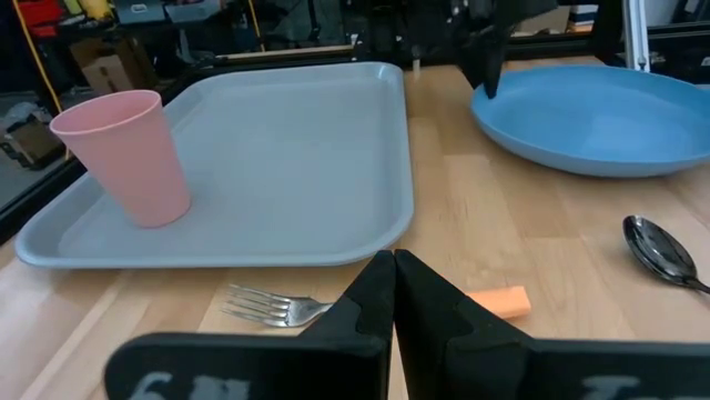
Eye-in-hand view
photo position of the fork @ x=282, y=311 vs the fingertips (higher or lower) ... lower
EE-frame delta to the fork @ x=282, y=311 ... 6 cm to the left, 10 cm down, 11 cm forward
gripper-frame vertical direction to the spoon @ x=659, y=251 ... down
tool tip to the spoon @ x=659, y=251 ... 24 cm
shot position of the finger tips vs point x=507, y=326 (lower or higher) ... higher
